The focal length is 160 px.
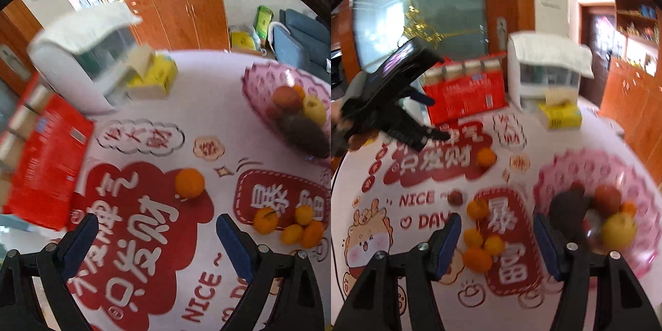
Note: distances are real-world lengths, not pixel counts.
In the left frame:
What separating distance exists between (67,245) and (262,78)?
0.41 meters

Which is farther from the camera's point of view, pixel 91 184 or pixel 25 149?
pixel 91 184

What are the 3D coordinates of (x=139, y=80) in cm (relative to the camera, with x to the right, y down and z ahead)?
(-5.9, -20.9, 33.7)

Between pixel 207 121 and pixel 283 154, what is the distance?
0.17m

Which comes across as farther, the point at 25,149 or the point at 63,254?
the point at 25,149

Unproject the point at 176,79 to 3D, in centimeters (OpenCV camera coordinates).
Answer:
(3.3, -23.9, 38.8)

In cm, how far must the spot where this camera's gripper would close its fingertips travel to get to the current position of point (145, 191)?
14.1

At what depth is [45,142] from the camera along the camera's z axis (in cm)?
23.5

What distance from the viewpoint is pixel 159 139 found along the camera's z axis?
0.31 metres

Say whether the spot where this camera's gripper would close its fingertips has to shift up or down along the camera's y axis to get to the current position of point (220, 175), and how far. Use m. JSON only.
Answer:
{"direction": "up", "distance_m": 0.025}

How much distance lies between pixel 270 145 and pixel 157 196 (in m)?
0.23

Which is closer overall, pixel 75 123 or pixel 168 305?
pixel 168 305

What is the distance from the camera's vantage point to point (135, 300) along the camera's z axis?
0.597 ft

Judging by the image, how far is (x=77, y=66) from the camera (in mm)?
232

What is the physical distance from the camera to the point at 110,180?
29.6 centimetres

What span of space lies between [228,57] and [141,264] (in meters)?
0.59

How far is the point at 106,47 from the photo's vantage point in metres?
0.29

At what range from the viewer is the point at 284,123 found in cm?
21.9

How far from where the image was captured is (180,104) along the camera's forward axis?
0.34 m

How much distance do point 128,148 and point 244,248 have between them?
0.29 metres

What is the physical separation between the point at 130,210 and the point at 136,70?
29.5cm

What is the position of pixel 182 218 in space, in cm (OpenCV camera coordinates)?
(2.8, 8.2, 23.1)

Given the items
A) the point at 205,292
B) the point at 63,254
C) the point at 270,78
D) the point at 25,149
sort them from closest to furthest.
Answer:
1. the point at 63,254
2. the point at 205,292
3. the point at 25,149
4. the point at 270,78

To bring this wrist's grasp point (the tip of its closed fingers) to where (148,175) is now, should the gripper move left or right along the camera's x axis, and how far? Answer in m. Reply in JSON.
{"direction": "left", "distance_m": 0.021}

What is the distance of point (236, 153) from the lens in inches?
10.05

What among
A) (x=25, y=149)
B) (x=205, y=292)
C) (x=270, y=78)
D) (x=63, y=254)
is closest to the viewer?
(x=63, y=254)

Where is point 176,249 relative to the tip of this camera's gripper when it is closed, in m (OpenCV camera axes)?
(0.026, 0.085, 0.084)
